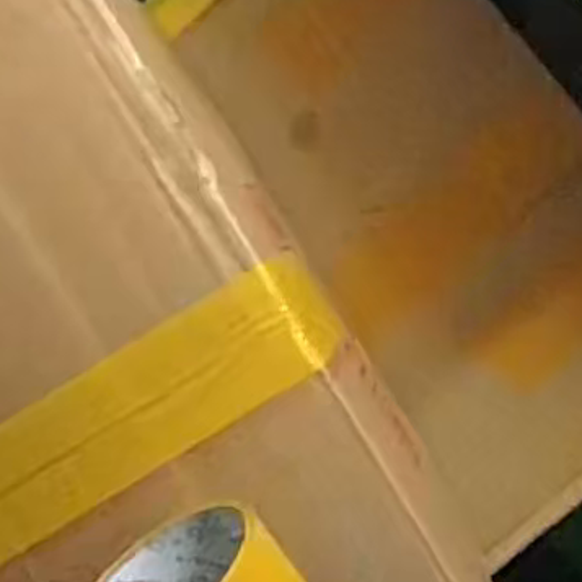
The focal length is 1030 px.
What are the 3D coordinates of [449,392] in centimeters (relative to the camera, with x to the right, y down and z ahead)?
(10.7, 6.8, 68.7)

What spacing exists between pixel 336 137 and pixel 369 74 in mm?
45

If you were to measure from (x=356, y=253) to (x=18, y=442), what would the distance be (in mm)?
273

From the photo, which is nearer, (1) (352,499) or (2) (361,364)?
(1) (352,499)

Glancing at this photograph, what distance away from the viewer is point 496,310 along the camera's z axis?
68.3 cm

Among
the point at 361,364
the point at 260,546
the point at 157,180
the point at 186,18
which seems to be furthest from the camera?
the point at 186,18

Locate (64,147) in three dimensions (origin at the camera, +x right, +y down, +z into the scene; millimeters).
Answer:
(-99, -62, 463)

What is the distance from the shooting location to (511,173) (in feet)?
2.198

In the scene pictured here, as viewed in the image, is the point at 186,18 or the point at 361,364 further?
the point at 186,18

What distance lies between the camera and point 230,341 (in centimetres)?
46.8

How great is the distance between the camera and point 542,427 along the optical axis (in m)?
0.682

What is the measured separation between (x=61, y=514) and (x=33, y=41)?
0.213 m

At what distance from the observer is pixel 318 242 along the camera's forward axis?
0.677 meters

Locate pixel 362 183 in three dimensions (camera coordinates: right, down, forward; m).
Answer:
(0.047, -0.070, 0.674)

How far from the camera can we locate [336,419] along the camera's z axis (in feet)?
1.534

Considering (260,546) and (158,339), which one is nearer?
(260,546)

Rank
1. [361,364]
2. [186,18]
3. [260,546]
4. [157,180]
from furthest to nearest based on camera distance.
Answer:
[186,18] → [361,364] → [157,180] → [260,546]

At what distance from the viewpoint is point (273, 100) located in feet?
2.188

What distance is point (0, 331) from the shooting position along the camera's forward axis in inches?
18.73

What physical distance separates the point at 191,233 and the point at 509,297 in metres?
0.289

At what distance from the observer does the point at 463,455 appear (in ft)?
2.253

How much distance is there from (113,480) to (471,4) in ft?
1.232

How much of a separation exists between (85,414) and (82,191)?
0.332 ft
